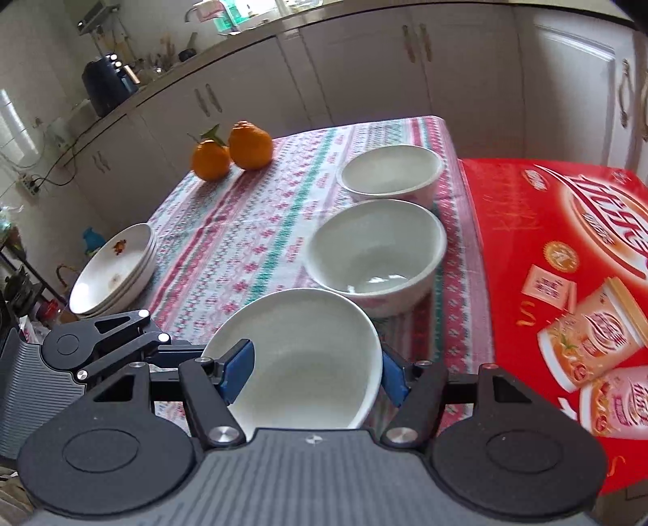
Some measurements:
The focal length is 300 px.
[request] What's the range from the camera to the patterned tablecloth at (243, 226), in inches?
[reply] 15.7 in
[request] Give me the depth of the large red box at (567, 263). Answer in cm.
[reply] 21.5 cm
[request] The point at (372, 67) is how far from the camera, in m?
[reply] 0.845 m
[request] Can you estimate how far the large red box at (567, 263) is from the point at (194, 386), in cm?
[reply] 31.5 cm
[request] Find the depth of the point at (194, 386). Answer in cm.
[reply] 7.5 cm
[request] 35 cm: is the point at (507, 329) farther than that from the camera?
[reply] no
